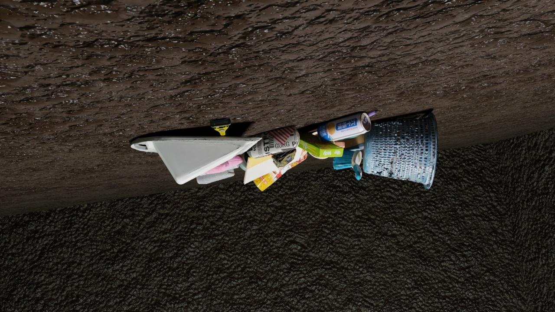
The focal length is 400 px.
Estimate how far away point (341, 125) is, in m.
1.01
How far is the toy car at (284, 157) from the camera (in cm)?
114.5
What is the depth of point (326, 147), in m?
1.20
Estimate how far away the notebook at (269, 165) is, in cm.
121.2
